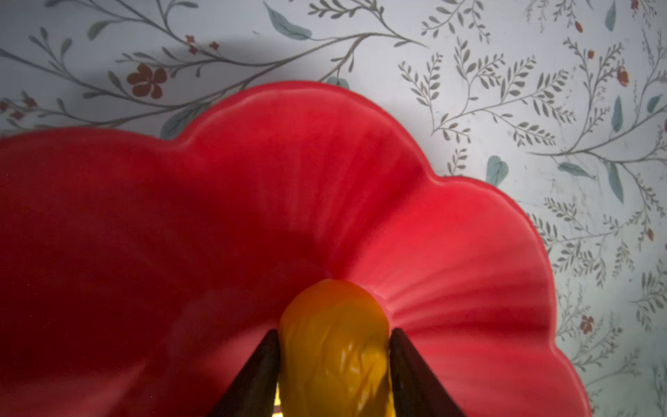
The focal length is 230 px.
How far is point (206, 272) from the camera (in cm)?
10.1
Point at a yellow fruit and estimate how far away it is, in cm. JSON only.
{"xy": [334, 325], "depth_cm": 7.9}
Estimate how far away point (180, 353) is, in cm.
10.1
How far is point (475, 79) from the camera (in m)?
0.158
